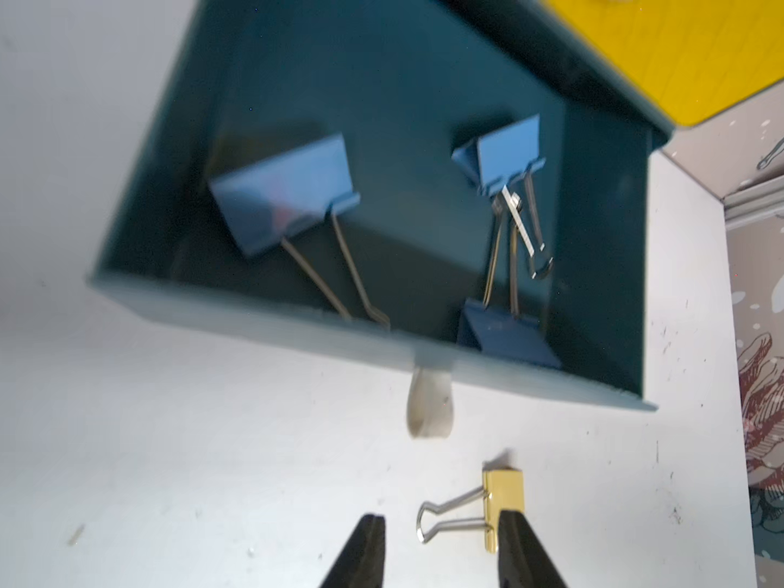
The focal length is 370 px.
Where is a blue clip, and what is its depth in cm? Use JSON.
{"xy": [499, 157], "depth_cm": 18.6}
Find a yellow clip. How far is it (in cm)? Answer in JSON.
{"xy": [499, 492], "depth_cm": 26.2}
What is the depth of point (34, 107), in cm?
16.8
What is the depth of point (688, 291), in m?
0.486
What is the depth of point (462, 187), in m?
0.190
